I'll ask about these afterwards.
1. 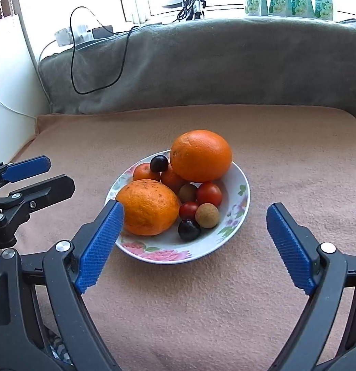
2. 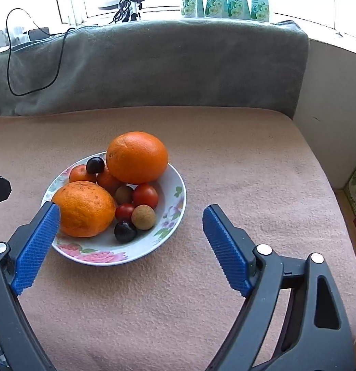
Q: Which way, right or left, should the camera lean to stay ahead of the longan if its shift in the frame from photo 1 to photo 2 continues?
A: Left
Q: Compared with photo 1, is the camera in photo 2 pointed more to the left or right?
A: Right
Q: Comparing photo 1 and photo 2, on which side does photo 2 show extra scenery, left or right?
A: Right
